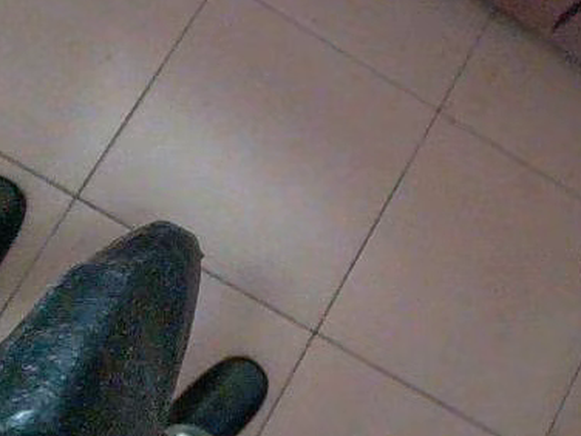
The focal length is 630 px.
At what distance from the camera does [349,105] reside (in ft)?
2.317

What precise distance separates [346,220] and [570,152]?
0.292 metres

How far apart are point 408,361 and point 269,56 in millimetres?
376

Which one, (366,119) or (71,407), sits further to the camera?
(366,119)

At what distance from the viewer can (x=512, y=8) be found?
2.242 ft

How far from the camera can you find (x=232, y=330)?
67.4cm

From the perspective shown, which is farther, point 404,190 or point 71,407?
point 404,190

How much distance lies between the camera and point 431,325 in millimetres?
693

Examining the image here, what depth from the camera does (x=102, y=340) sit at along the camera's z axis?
67mm

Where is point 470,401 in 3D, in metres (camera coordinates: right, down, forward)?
(0.204, 0.207, 0.690)

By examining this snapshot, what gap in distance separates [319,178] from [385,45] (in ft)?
0.582

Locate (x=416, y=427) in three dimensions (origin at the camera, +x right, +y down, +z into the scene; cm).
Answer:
(14.1, 23.2, 68.3)

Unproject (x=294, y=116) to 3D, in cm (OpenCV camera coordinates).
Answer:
(0.6, -11.4, 69.9)

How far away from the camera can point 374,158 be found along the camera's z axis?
27.71 inches

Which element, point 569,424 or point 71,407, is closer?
point 71,407

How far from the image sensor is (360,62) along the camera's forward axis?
0.711m

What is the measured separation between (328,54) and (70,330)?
0.675 m

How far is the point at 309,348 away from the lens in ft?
2.229

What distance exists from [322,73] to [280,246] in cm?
20.3

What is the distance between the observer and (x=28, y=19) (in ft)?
2.247

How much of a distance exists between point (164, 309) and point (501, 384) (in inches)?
26.94
